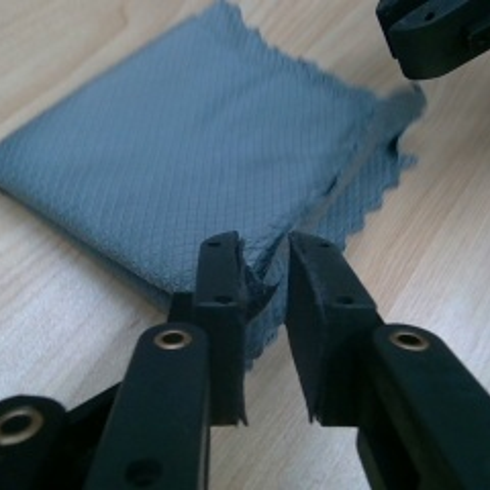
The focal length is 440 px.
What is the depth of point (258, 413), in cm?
13.0
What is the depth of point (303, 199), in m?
0.160
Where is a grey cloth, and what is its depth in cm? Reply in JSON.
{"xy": [215, 139], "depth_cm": 17.2}
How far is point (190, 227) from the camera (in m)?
0.146
